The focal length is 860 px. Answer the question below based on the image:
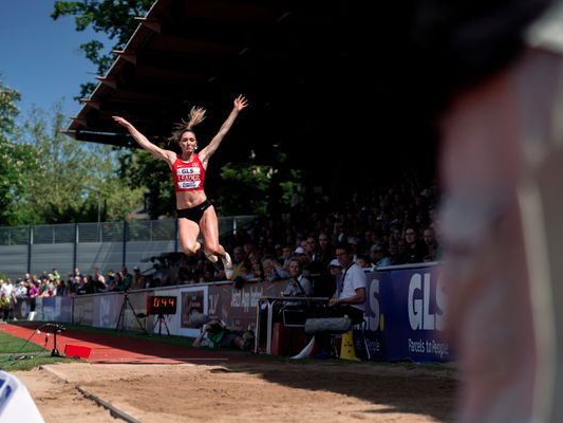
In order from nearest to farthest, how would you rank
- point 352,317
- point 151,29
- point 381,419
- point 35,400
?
1. point 381,419
2. point 35,400
3. point 352,317
4. point 151,29

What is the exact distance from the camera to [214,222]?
1265cm

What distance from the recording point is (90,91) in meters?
39.9

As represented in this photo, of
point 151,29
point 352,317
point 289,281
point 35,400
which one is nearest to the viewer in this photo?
point 35,400

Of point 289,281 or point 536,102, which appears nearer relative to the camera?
point 536,102

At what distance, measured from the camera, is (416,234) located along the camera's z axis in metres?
14.2

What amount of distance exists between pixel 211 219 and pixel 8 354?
6014 millimetres

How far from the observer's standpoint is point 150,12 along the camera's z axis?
18.4 m

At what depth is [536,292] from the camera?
5.59 feet

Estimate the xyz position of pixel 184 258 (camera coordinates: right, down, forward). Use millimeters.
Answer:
(-3893, 1883, 34423)

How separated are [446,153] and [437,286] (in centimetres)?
1037

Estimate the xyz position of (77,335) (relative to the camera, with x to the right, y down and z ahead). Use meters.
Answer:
(-5.81, 3.54, 24.49)

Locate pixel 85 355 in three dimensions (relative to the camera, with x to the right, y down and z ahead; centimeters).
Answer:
(-327, 240, 1430)

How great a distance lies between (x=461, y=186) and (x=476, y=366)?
38 centimetres

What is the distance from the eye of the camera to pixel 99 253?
46.9m

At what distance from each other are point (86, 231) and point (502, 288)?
47.5 m

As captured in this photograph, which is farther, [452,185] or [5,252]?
[5,252]

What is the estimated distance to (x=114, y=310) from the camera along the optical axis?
30.2 metres

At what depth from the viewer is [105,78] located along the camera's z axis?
76.9 ft

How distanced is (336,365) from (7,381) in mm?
7160

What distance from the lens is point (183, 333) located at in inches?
932

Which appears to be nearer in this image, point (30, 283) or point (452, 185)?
point (452, 185)

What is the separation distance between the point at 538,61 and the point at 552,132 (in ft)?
0.50
